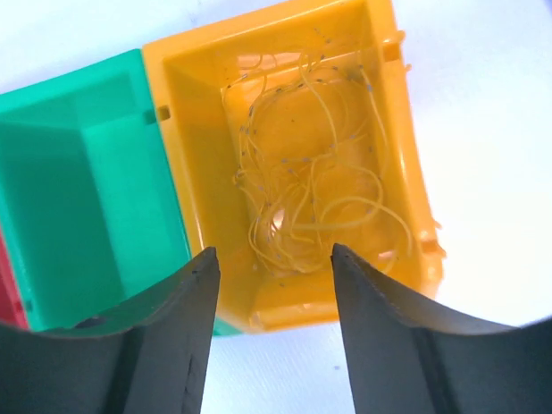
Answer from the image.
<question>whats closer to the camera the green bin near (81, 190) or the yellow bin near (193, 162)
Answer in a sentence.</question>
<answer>The yellow bin is closest.</answer>
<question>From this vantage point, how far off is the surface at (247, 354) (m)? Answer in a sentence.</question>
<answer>It's roughly 0.273 m from the lens.</answer>
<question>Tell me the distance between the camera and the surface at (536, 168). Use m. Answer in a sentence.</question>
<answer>It's about 0.210 m away.</answer>
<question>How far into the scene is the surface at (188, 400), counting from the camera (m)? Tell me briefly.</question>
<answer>0.097 m or so.</answer>
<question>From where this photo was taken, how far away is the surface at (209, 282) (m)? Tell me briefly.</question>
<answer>0.126 m, roughly.</answer>
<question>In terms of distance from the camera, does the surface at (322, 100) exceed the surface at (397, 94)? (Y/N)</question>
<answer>Y.</answer>
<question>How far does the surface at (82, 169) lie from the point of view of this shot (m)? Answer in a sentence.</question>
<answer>Its depth is about 0.266 m.</answer>
